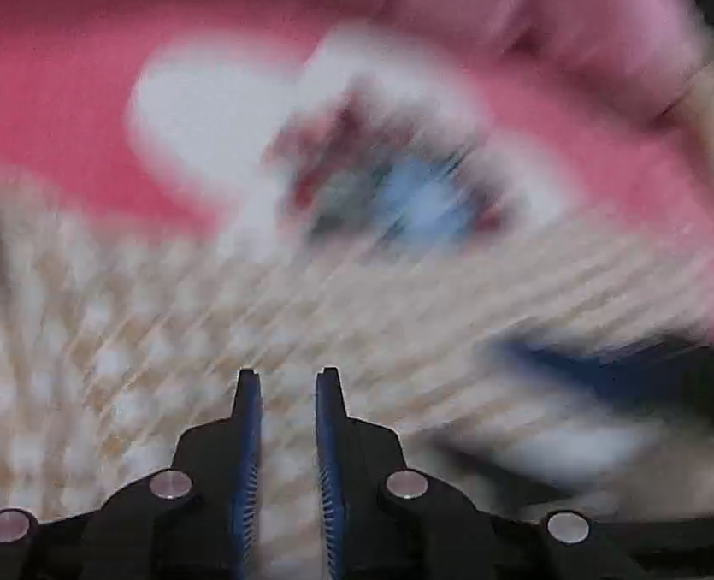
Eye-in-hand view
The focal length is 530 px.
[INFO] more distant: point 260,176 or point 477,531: point 260,176
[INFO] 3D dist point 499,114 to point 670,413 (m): 0.239
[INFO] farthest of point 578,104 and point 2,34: point 578,104
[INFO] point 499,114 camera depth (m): 0.327
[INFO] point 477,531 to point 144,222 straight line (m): 0.149
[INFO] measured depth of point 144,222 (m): 0.171
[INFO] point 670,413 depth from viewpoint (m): 0.146
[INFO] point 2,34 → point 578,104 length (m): 0.420
